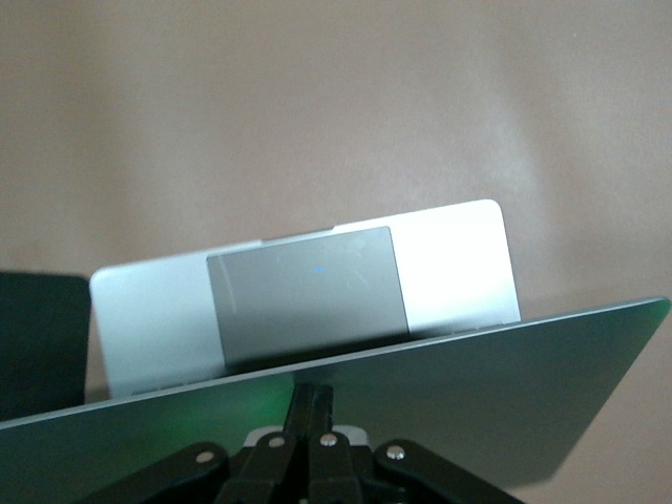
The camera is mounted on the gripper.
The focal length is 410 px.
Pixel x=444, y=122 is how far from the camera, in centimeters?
30.8 cm or so.
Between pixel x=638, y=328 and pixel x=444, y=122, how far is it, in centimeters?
That's roughly 19.7 cm.
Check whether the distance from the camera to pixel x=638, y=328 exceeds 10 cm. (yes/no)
yes
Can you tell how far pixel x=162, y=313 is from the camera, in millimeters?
Approximately 292 mm.
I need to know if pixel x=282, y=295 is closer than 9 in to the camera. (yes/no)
no
